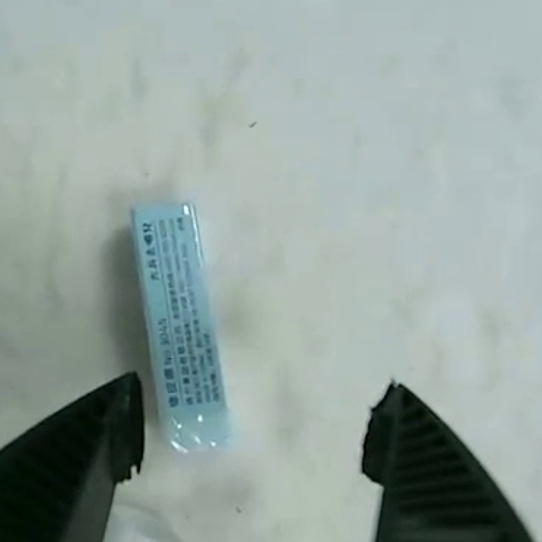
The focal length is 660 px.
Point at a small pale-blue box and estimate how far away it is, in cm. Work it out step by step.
Position in the image: (178, 325)
Endpoints: (162, 204), (198, 449)
Apparent span = √((198 − 162)² + (449 − 204)²) = 248 px
Real span ≈ 6.2 cm
Depth = focal length × real span / apparent span = 660 × 6.2 / 248 = 16.5 cm
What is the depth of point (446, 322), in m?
0.177
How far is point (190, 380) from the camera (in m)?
0.162
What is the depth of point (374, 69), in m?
0.184
